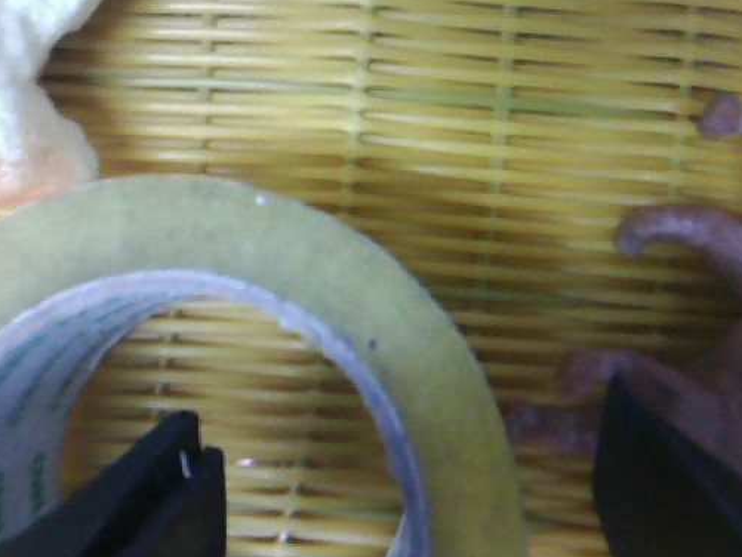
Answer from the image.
Query: In the gripper's own coordinates, how far up or down is the tape at (25, 307) from its approach axis? Give it in cm.
Result: Should be 2.4 cm up.
Query: Is the tape at (25, 307) to your left, gripper-wise?
Result: yes
Query: Tell me the along-axis distance from the gripper's tips to the tape at (25, 307). Give it in cm.
Result: 0.6 cm.
